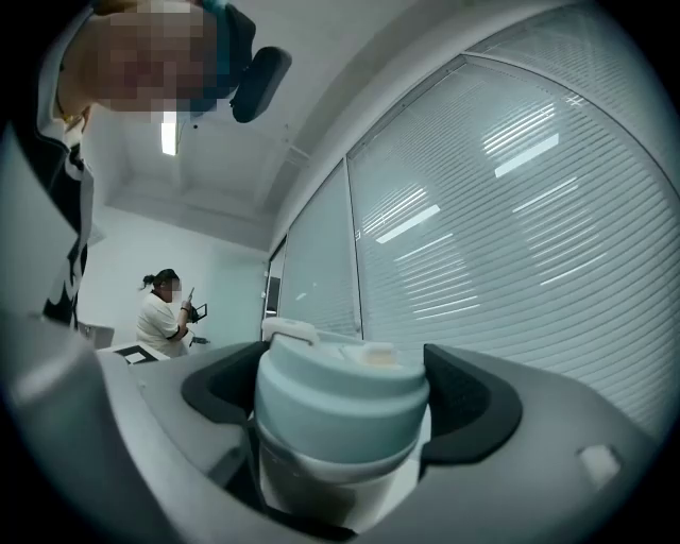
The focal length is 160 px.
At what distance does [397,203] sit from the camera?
60.3 centimetres

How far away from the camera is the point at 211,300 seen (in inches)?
70.62

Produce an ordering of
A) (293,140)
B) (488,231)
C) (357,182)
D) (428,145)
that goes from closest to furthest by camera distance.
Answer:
(488,231) → (428,145) → (357,182) → (293,140)

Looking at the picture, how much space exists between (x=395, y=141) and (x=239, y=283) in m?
2.416

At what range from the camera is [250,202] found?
8.491 feet

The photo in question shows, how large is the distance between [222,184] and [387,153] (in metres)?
2.829

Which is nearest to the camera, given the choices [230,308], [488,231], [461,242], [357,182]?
[488,231]

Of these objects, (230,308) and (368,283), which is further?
(230,308)

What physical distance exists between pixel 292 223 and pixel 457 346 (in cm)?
180.1

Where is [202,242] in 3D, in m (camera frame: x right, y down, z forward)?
(-2.074, -0.404, 1.916)

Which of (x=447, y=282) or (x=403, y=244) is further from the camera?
(x=403, y=244)

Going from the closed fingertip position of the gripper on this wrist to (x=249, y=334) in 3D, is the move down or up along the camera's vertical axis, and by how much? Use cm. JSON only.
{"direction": "down", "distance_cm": 82.6}

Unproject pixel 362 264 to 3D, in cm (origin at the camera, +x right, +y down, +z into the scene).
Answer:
(8.3, -2.6, 68.7)

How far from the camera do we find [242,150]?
5.774 ft

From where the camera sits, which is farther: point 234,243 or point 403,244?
point 234,243

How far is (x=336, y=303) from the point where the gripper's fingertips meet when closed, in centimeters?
66.4

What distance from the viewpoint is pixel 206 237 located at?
6.476 feet

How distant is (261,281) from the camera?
2312mm

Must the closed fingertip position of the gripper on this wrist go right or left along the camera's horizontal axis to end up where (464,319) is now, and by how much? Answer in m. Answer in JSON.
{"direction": "right", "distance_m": 0.311}

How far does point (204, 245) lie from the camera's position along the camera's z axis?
75.80 inches

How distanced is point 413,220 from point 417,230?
0.141ft

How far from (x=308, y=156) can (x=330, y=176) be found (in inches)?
36.94

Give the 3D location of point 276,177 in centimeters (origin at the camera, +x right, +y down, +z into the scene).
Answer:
(-106.1, -147.0, 226.3)

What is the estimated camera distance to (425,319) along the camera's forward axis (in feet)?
1.395

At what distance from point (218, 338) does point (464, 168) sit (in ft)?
8.774

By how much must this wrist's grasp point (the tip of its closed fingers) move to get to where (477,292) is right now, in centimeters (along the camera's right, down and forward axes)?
(33.9, 0.3, 22.4)

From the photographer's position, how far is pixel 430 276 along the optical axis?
44.3 centimetres
